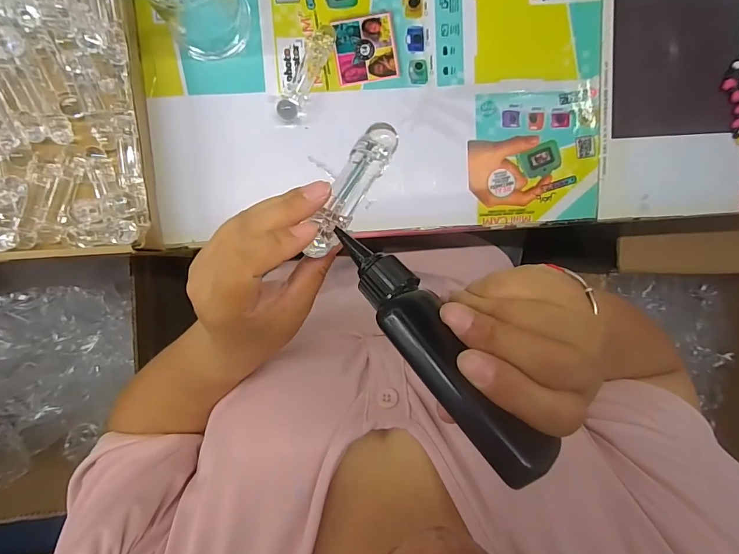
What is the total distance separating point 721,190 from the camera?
0.45m

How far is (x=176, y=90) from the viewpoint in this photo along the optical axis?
0.39m

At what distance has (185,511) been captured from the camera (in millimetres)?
231

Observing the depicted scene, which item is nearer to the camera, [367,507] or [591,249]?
[367,507]

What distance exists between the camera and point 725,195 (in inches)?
17.72

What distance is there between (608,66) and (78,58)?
1.677 ft

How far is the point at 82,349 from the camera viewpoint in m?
0.56

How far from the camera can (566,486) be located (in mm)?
236

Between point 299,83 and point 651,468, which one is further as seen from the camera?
point 299,83

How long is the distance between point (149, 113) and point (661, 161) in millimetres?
565

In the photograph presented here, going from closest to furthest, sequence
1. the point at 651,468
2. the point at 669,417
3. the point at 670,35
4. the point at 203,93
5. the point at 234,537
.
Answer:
the point at 234,537
the point at 651,468
the point at 669,417
the point at 203,93
the point at 670,35

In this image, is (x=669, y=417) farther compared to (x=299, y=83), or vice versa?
(x=299, y=83)

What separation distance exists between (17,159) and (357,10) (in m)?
0.36

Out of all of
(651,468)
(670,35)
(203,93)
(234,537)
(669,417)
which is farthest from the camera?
(670,35)

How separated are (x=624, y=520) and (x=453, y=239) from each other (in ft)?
1.25

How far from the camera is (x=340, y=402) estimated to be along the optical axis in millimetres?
274

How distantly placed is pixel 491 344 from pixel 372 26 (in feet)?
1.21

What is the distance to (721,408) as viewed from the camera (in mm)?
779

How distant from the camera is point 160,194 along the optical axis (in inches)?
15.32

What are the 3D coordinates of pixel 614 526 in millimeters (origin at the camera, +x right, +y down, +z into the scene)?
(133, 137, 214)

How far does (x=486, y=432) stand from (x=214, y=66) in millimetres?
413

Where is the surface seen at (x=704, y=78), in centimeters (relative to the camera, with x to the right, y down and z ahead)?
(35.0, -20.8, 43.4)

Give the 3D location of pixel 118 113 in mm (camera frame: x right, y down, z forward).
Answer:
(-229, -148, 350)
